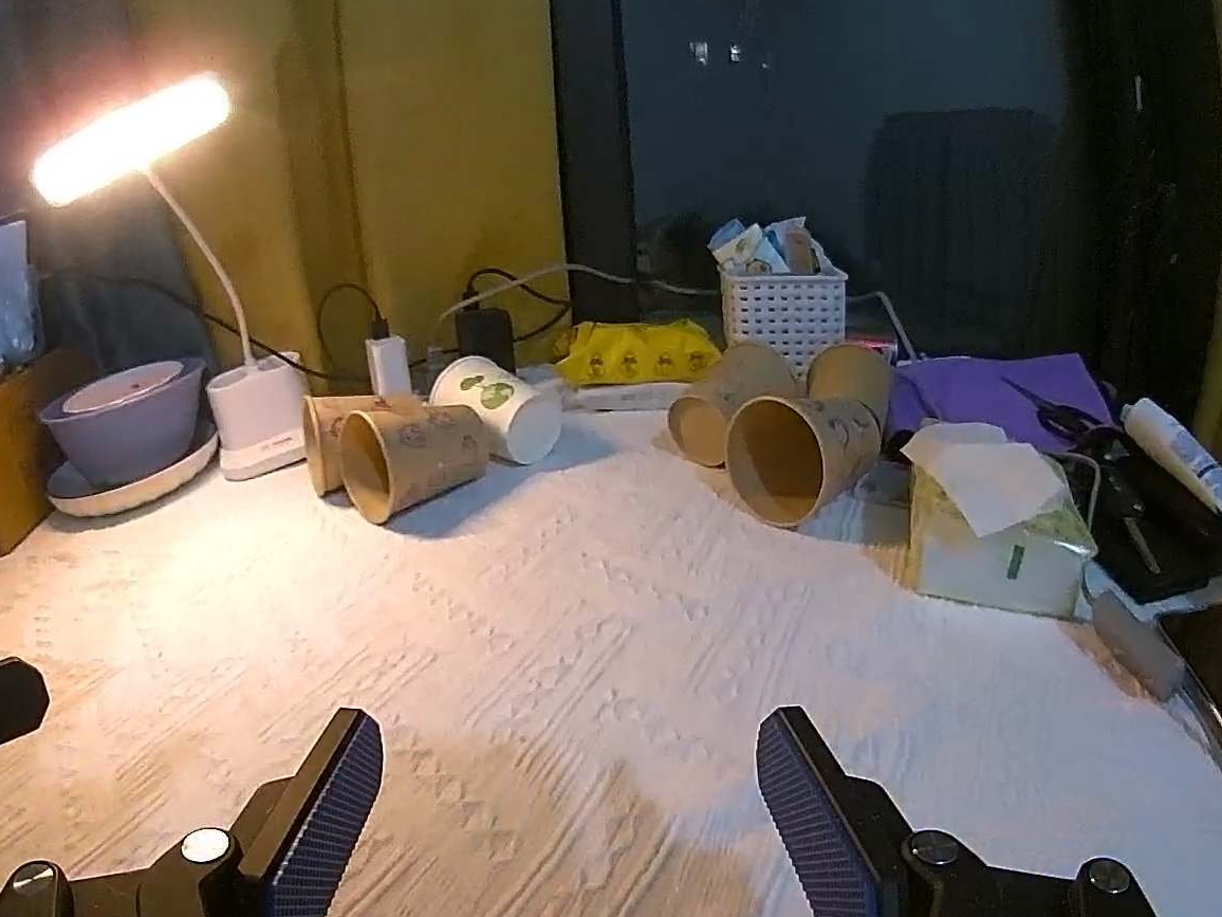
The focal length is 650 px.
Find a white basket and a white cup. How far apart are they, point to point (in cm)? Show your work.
White basket: pixel (798, 315), depth: about 47.3 cm
White cup: pixel (522, 420), depth: about 44.2 cm
Offset in the image plane: about 23.4 cm
Depth offset = 47.3 - 44.2 = 3.1 cm
Total distance = sqrt(offset in the image plane^2 + depth offset^2) = sqrt(23.4^2 + 3.1^2) = 23.6 cm
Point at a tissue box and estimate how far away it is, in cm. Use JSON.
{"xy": [1028, 568], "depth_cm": 25.2}
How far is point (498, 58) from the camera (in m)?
0.418
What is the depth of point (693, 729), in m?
0.241
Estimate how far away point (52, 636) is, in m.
0.307
